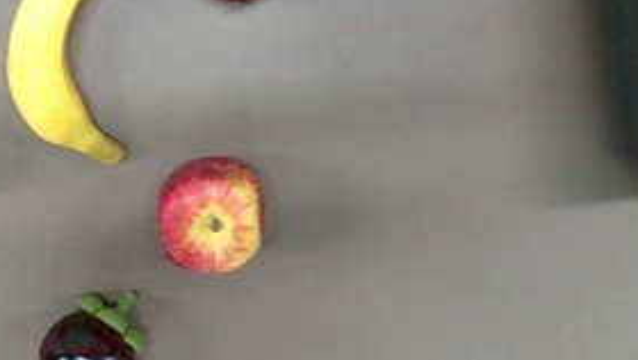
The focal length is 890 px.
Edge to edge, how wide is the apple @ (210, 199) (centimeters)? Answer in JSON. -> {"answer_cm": 6.4}
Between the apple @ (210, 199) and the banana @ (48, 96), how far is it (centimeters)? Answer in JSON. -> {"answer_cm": 11.7}
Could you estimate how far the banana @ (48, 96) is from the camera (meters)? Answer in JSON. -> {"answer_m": 0.540}
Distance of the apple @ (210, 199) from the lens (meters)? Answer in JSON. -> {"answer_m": 0.531}
